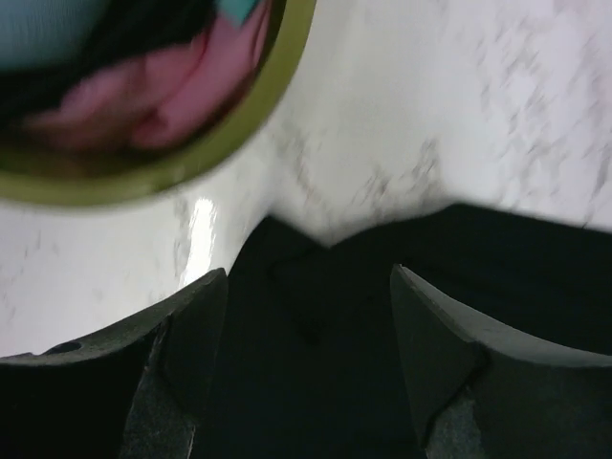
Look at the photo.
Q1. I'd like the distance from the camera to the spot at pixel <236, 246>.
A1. About 29.0 centimetres.

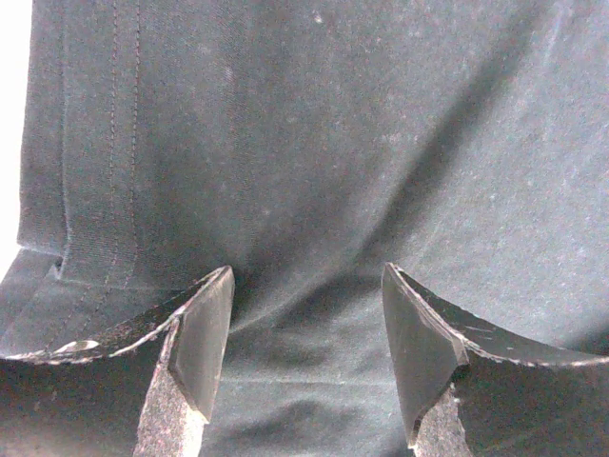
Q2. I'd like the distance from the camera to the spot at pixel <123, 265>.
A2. About 13.1 centimetres.

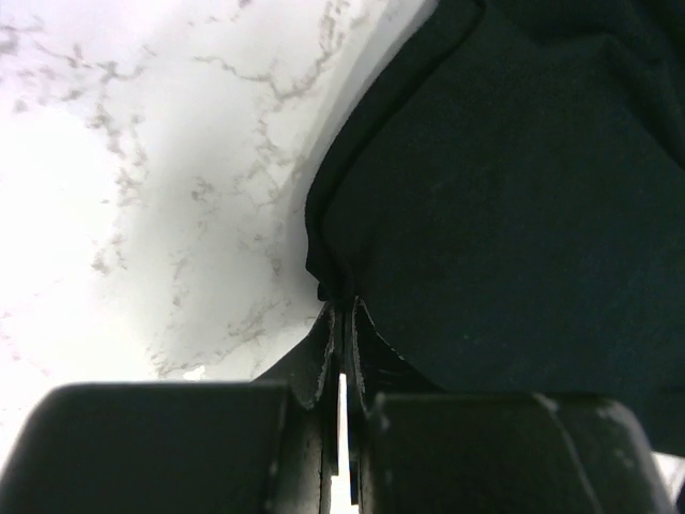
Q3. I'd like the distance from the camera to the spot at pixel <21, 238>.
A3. About 10.9 centimetres.

